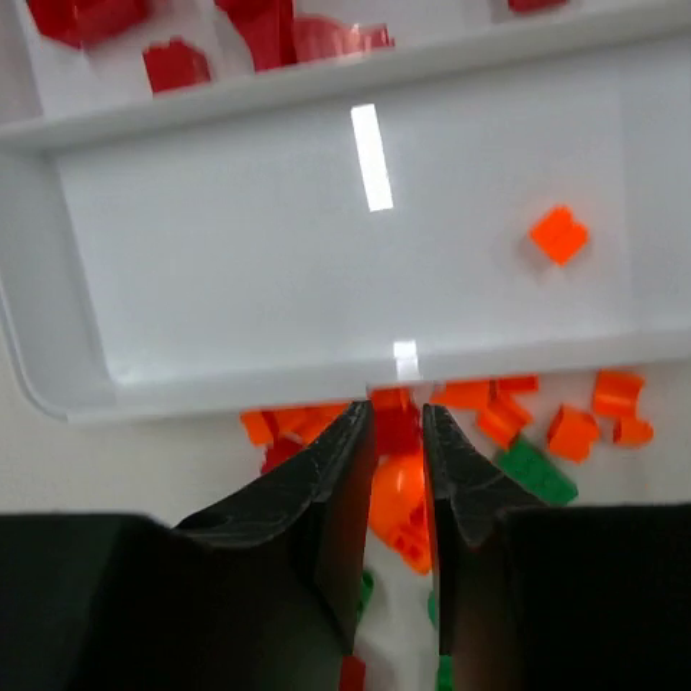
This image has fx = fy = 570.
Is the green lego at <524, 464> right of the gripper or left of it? From what I can see, right.
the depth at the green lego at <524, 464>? Roughly 218 mm from the viewpoint.
